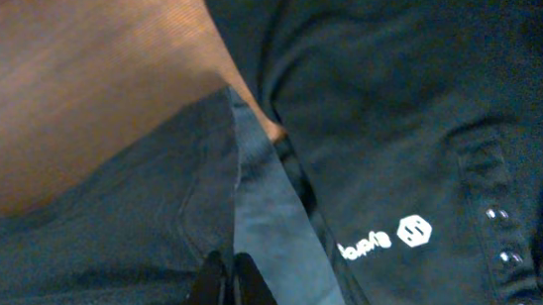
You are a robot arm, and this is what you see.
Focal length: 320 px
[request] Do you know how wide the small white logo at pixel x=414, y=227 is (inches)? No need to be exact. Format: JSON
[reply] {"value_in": 1}
